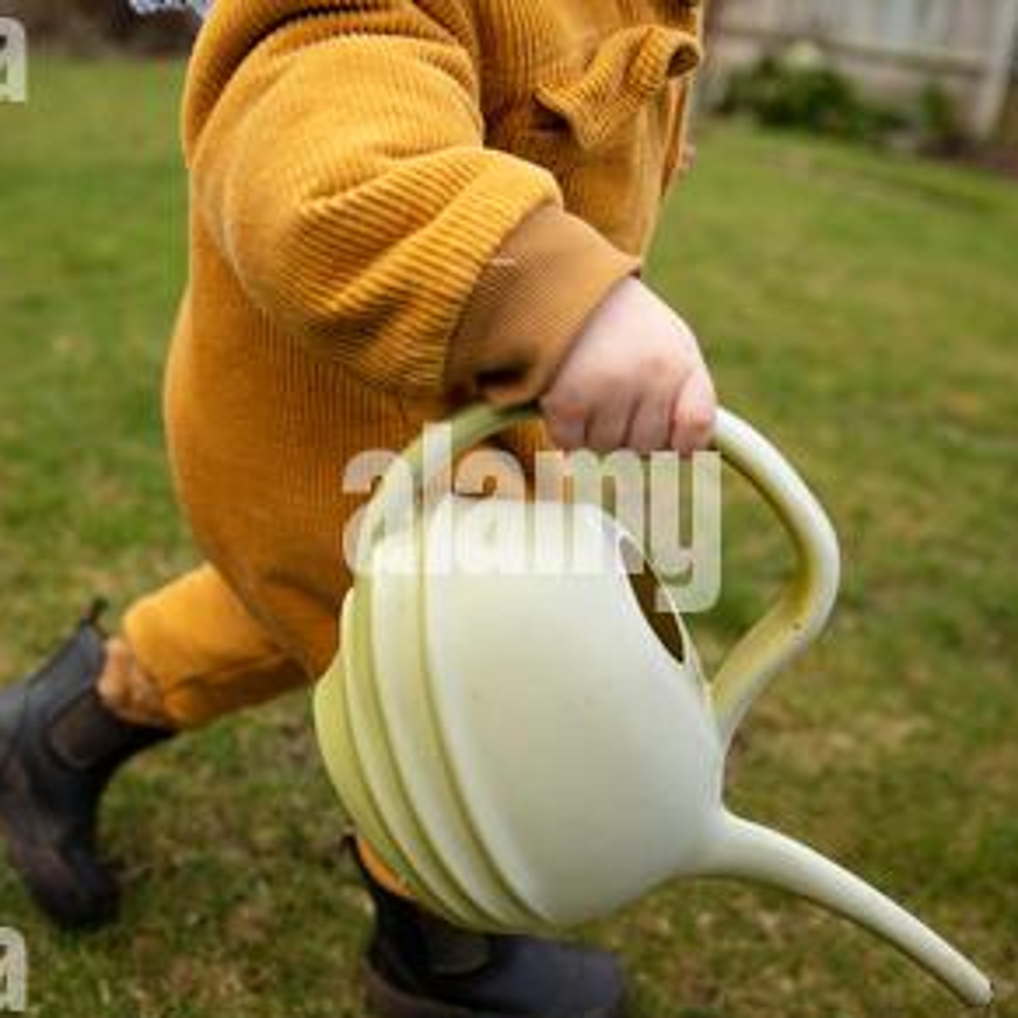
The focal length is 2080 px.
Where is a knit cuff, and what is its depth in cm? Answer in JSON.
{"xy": [533, 306], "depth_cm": 74.0}
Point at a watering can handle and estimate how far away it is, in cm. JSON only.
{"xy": [746, 463], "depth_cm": 78.3}
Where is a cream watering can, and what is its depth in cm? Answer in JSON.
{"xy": [568, 708], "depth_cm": 78.6}
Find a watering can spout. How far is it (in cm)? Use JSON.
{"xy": [841, 900], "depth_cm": 88.9}
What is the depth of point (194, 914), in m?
1.26
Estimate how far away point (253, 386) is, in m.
0.95
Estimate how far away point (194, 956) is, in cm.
122.6
